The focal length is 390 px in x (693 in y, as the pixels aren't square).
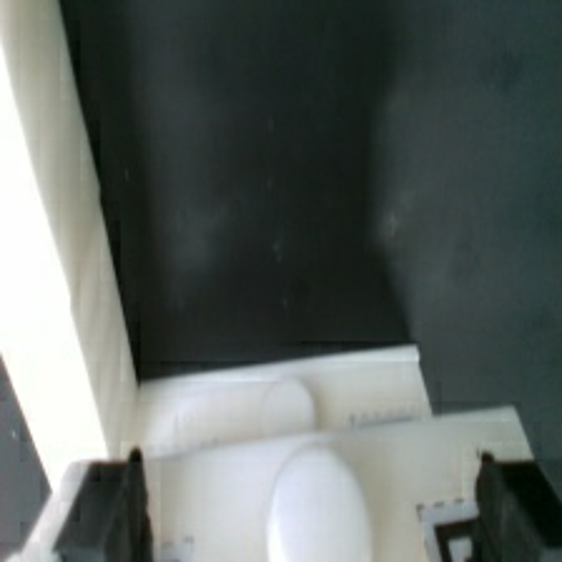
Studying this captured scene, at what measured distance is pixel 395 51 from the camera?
118 mm

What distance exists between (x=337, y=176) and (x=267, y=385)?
0.184 feet

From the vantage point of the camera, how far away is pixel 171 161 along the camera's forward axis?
12.4 centimetres

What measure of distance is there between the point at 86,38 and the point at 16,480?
0.12m

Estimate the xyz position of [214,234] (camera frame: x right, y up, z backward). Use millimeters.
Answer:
(-24, 8, -135)

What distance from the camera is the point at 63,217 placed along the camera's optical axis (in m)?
0.10

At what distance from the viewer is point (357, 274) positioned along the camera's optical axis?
14.9 centimetres

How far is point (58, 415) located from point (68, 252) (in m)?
0.03

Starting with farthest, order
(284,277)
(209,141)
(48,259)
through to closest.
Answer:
(284,277)
(209,141)
(48,259)

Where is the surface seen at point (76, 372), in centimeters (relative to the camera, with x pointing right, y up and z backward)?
(-5.9, -1.5, -11.2)

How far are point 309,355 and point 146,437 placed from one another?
6.5 cm

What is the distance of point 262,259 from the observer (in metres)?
0.14

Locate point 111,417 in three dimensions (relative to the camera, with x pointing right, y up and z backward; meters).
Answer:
(-0.057, -0.026, -0.130)

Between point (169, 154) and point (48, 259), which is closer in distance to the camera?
point (48, 259)

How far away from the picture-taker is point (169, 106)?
0.384 ft

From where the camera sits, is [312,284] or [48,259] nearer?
[48,259]

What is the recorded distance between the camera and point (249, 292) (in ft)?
0.48

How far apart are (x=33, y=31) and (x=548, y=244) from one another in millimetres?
173

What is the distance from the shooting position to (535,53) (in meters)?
0.12

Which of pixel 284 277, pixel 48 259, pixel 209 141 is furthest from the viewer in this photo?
pixel 284 277

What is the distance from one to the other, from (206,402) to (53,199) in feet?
0.24

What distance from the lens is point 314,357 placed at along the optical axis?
0.534 feet

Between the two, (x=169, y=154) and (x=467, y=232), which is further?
(x=467, y=232)
